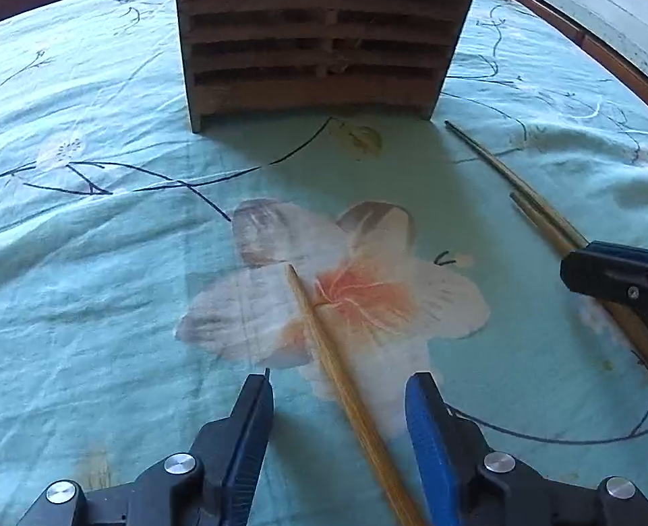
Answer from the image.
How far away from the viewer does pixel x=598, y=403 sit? Approximately 5 in
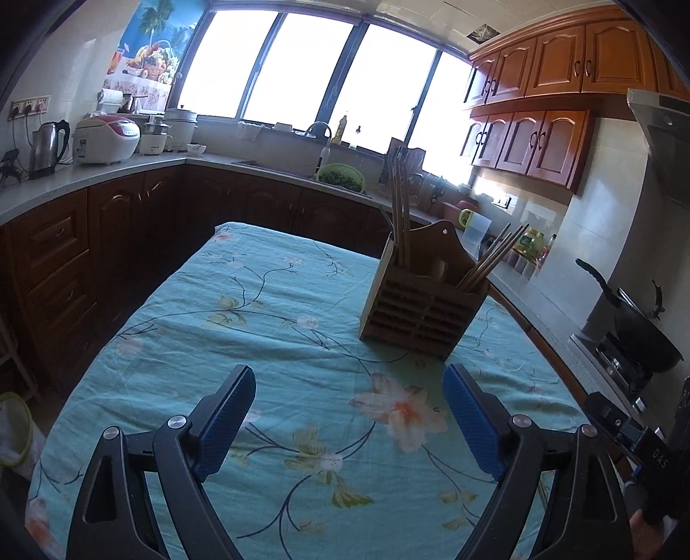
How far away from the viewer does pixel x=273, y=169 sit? Approximately 65 in
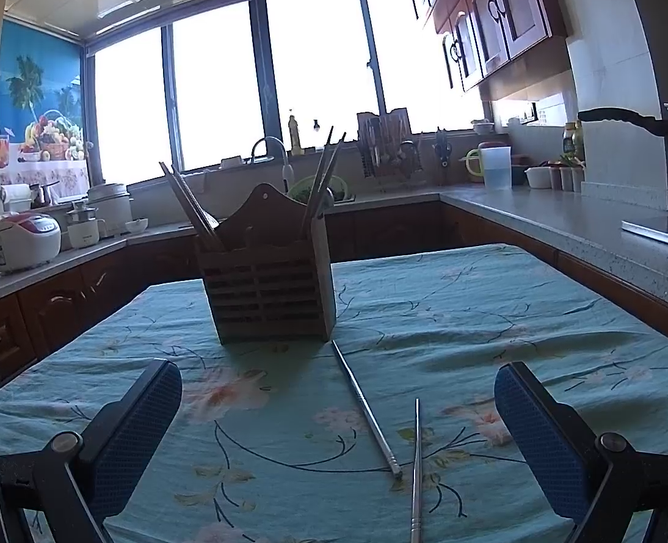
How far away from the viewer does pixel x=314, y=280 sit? Approximately 16 in
